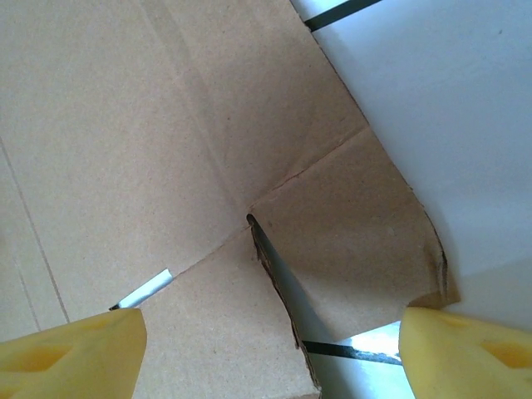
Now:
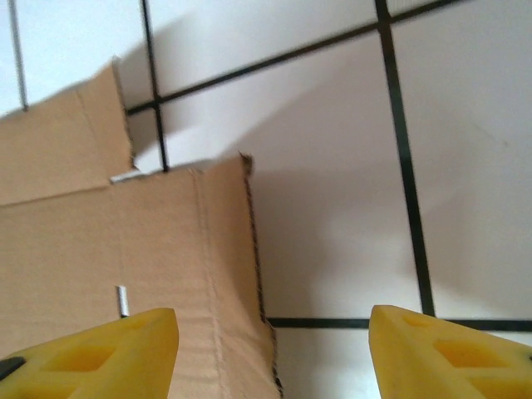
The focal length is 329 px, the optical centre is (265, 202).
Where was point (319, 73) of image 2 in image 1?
out of view
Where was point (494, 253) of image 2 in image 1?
out of view
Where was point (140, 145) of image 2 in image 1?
out of view
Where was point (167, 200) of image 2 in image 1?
out of view
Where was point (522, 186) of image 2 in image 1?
out of view
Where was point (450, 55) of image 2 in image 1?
out of view
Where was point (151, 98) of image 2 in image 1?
out of view
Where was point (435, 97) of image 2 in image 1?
out of view
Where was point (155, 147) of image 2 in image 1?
out of view
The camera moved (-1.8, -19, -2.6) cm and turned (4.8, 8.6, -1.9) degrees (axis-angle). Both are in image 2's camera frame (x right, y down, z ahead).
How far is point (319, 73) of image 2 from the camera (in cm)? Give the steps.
Match in image 1: out of view, so can't triangulate
Depth ~ 11.8 cm
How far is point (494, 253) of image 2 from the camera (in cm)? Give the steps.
Match in image 1: out of view, so can't triangulate
Depth ~ 9.7 cm
